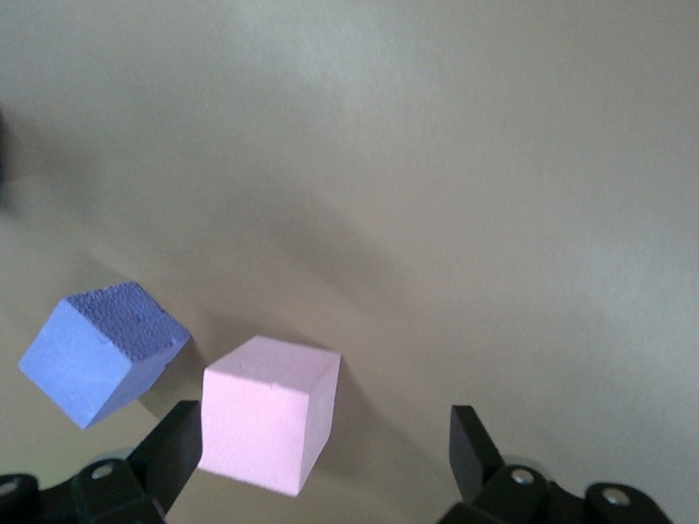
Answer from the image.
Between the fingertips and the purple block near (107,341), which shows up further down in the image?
The fingertips.

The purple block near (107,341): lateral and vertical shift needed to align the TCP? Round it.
5 inches to the left; 0 inches up.

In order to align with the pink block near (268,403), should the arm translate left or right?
Left.

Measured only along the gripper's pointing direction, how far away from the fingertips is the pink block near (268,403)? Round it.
2 inches.

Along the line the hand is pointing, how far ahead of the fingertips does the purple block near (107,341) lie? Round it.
3 inches.

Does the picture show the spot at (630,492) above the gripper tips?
No.

